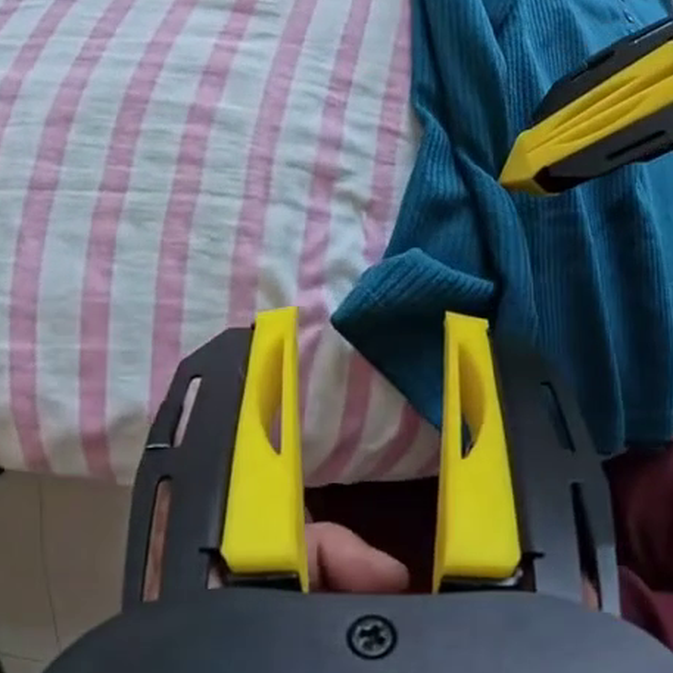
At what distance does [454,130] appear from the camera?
286 mm

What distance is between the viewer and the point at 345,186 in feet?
0.885

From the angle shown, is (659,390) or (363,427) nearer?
(363,427)

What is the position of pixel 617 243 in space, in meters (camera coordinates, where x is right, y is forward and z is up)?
(0.271, 0.340, 0.088)

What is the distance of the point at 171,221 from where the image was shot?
0.234 meters

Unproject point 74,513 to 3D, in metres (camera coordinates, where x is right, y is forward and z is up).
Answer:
(-0.636, 0.848, -0.430)

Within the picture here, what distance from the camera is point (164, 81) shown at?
229mm

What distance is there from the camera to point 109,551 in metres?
0.872

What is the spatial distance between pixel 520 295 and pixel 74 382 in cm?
29.5

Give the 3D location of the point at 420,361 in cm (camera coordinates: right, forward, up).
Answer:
(5.3, 26.1, -1.6)

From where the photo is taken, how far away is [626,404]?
0.354m

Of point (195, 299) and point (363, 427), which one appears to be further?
point (363, 427)

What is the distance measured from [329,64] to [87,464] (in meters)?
0.334

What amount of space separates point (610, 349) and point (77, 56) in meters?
0.470

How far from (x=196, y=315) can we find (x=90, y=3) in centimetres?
24.4

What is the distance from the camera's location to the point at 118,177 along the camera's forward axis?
0.222 m

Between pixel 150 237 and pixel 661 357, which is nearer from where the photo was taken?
pixel 150 237

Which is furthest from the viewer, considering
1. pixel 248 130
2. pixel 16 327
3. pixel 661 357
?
pixel 661 357

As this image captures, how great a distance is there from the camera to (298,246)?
10.21 inches

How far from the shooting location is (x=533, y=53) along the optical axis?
30.4 cm

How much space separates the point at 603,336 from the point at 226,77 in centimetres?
35.9

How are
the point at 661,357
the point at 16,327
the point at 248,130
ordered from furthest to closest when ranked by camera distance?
1. the point at 661,357
2. the point at 248,130
3. the point at 16,327

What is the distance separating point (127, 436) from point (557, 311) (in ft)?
1.104
